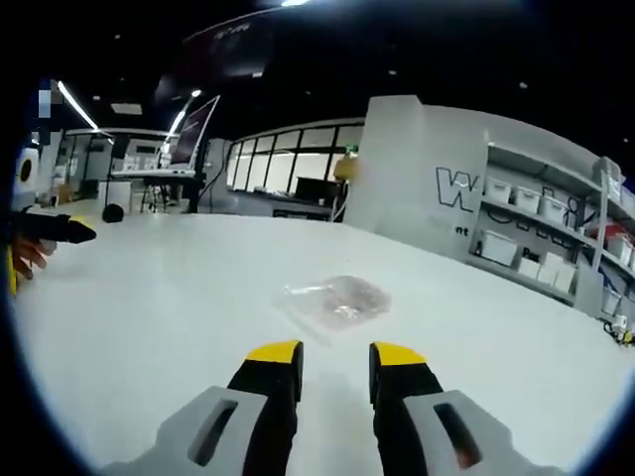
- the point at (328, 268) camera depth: 36.9 centimetres
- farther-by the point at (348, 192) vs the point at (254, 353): 263.9 centimetres
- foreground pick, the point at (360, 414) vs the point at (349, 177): the point at (360, 414)
